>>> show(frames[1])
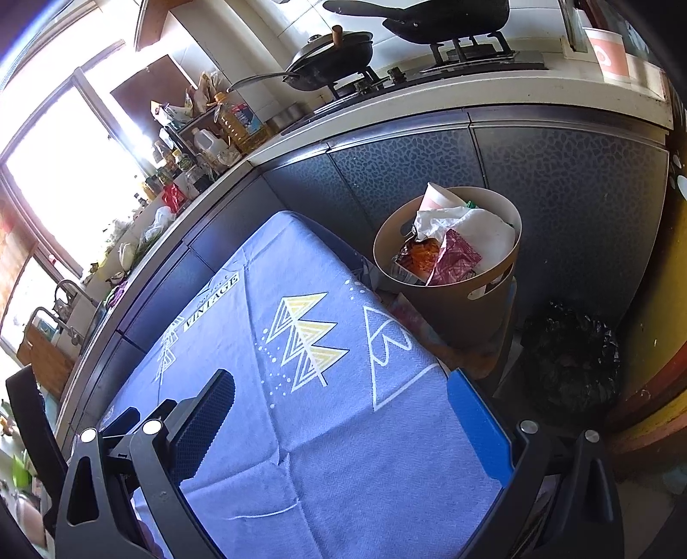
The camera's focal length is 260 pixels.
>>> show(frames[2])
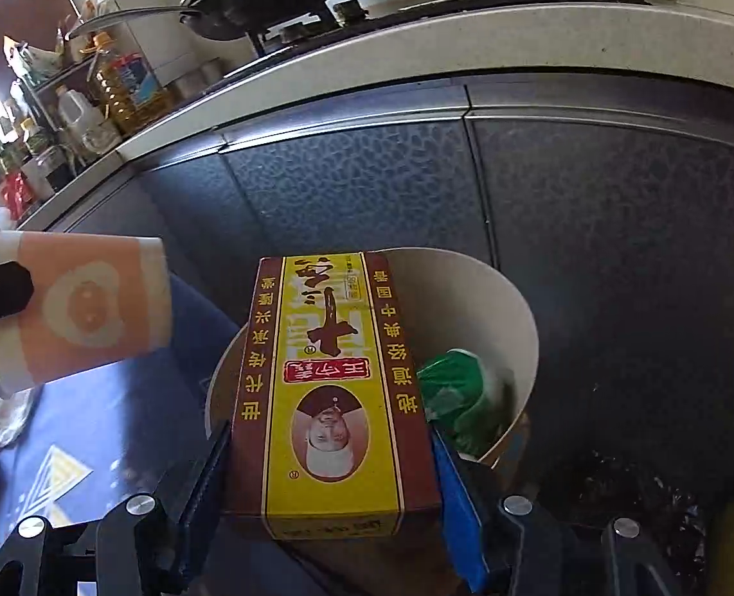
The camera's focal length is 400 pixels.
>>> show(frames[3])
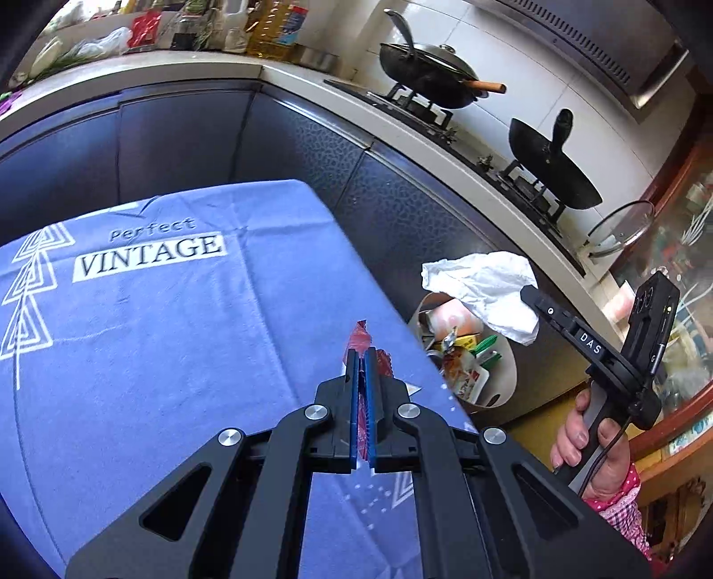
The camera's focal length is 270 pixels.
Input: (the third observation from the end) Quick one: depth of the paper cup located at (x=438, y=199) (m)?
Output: 0.34 m
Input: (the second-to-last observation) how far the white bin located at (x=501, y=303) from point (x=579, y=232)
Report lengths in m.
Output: 0.11 m
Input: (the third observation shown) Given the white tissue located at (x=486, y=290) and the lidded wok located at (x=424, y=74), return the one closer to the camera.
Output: The white tissue
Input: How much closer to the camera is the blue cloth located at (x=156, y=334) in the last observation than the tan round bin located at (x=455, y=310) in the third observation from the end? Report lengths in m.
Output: 0.13 m
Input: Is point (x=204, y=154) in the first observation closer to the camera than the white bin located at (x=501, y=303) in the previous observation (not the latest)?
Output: No
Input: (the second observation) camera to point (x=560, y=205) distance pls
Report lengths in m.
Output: 0.29 m
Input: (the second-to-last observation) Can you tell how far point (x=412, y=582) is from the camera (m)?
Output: 0.29 m
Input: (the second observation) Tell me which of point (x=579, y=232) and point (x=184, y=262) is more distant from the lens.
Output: Point (x=184, y=262)
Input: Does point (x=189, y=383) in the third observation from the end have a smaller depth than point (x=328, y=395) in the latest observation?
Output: No
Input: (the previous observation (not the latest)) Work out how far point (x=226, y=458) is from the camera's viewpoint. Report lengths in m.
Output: 0.10 m
